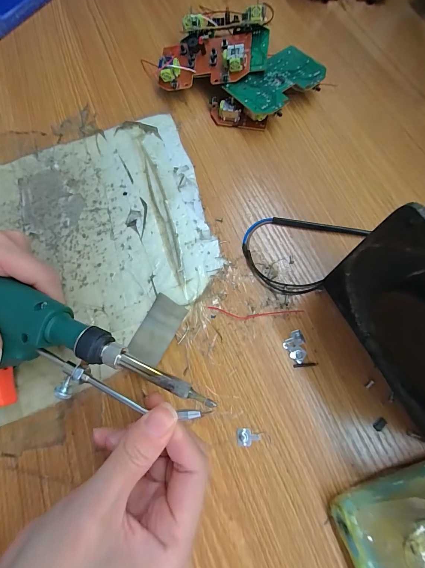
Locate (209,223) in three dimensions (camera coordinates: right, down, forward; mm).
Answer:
(-3, -54, 244)

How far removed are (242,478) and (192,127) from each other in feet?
0.953

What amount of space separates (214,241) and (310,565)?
20.9 centimetres

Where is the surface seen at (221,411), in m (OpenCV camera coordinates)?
(0.005, 0.084, 0.207)

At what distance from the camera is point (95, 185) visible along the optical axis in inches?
10.07

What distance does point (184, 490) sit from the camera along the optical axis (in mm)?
152

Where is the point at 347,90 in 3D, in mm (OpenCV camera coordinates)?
(136, -198, 281)

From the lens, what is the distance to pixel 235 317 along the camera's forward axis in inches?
8.78

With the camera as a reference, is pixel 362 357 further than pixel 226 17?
No

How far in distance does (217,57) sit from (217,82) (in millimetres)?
24

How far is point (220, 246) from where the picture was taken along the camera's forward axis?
23.7 cm

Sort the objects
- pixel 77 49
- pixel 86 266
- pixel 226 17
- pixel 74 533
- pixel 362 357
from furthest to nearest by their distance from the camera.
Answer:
pixel 77 49
pixel 226 17
pixel 86 266
pixel 362 357
pixel 74 533

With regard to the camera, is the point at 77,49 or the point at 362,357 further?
the point at 77,49

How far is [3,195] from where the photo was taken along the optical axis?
25.4 cm

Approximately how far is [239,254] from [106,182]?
0.457ft

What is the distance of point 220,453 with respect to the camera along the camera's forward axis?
0.659ft

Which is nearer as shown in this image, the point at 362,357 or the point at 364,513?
the point at 364,513

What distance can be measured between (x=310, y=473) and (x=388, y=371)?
0.273 feet

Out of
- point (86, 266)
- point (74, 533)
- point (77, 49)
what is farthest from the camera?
point (77, 49)

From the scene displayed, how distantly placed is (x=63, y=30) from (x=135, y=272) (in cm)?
33.4

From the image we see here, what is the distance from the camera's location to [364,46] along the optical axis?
0.312m

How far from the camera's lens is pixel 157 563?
13.8 centimetres

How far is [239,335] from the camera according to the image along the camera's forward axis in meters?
0.220
